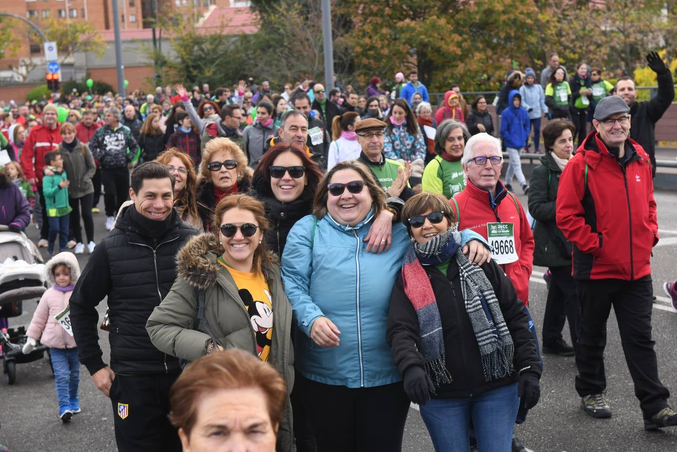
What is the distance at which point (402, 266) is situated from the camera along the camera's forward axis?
13.6 feet

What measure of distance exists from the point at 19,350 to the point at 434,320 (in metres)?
4.76

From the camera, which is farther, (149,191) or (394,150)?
(394,150)

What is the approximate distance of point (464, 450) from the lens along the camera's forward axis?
405cm

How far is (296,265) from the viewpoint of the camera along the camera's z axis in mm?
4223

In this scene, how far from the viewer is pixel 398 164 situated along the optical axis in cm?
757

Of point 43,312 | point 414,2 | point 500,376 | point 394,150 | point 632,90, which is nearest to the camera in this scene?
point 500,376

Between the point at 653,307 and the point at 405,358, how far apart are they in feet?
18.1

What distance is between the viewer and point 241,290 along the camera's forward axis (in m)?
4.05

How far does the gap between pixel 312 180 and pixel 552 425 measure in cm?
251

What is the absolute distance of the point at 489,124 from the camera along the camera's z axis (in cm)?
1788

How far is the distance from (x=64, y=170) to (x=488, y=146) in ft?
29.9

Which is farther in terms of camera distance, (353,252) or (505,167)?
(505,167)

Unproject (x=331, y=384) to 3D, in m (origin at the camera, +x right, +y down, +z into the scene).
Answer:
(-0.03, 0.76, 4.11)

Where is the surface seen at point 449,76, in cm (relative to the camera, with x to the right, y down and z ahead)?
(444, -596, 3444)

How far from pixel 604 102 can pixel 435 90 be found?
30.0 meters

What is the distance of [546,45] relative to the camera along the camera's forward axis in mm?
33438

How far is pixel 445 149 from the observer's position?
7008 millimetres

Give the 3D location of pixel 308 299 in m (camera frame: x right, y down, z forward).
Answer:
(-0.14, 0.35, 4.11)

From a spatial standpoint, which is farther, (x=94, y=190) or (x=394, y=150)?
(x=94, y=190)

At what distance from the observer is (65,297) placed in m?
6.76

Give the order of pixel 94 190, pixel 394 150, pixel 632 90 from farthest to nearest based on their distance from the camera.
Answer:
pixel 94 190
pixel 394 150
pixel 632 90

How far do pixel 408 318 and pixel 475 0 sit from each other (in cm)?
3131
